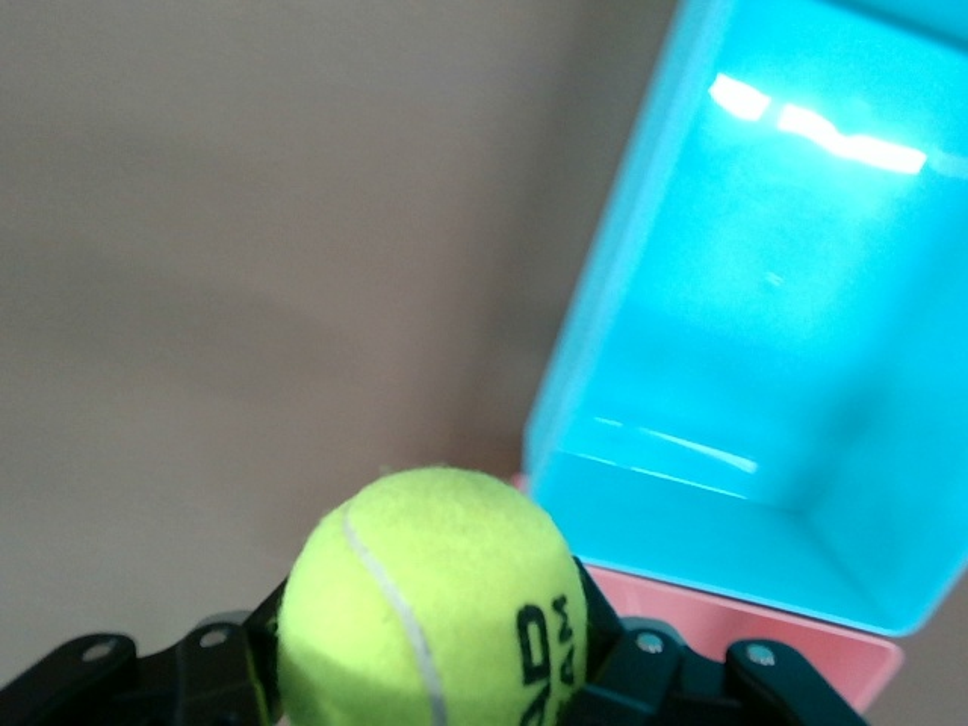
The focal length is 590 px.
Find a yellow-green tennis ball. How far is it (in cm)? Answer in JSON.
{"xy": [431, 611], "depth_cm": 10.3}
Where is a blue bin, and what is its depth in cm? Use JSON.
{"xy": [747, 427], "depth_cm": 39.9}
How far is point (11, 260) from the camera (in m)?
0.34
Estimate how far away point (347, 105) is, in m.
0.32
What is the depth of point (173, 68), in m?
0.31
